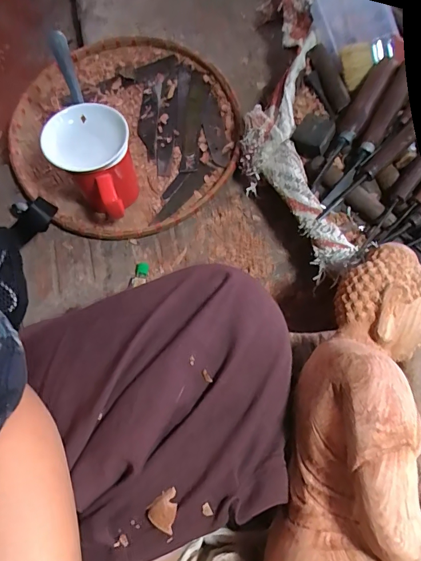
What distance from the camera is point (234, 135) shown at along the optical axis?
51.5 centimetres

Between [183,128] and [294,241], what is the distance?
0.224 metres

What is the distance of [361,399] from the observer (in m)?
0.220

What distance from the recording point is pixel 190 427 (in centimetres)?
22.5

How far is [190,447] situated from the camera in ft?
0.760

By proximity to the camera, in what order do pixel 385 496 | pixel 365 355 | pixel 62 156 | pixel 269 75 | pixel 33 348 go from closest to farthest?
1. pixel 385 496
2. pixel 365 355
3. pixel 33 348
4. pixel 62 156
5. pixel 269 75

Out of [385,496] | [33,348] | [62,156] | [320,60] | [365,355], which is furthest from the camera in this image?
[320,60]

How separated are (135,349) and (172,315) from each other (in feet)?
0.097

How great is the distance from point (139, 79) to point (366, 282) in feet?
1.510

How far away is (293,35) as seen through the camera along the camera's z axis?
51.0cm

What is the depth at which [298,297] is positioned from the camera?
0.434m

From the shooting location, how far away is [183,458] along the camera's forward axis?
0.764ft

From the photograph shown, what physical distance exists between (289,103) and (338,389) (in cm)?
35.4

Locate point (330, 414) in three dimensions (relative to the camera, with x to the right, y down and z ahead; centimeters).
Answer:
(7.5, 8.4, 24.0)

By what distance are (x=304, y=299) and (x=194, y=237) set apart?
0.156m

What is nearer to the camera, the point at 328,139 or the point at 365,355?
the point at 365,355

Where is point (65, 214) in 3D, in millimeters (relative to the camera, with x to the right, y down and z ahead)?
(-181, -83, 481)

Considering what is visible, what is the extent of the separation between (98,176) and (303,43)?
30.7 centimetres

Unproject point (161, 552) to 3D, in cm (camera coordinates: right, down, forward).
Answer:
(-3.1, 17.1, 24.3)

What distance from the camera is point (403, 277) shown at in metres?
0.284

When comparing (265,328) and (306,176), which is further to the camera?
(306,176)

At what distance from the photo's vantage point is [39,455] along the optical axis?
18.2 centimetres

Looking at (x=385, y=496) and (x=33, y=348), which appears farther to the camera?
(x=33, y=348)
